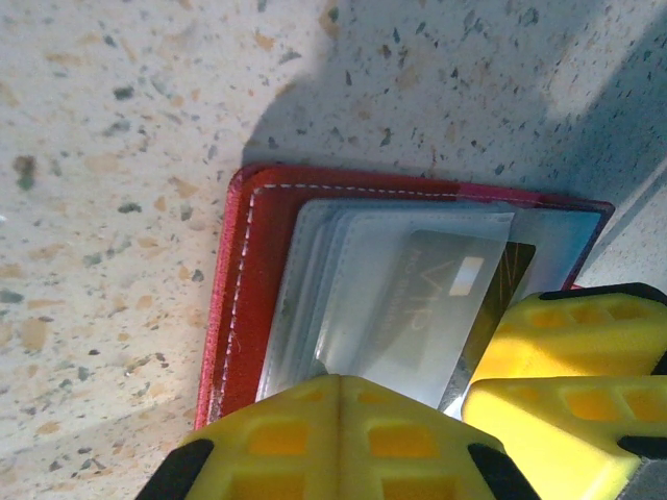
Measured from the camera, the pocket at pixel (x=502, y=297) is 5.0in away.
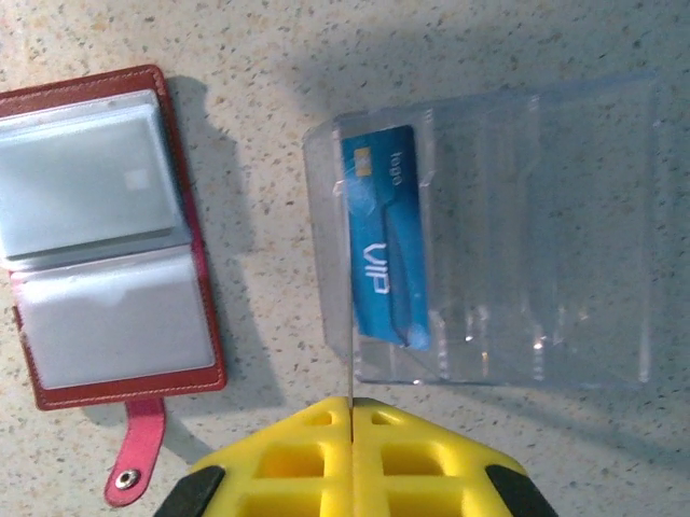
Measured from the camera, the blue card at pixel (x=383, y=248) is 6.6in away.
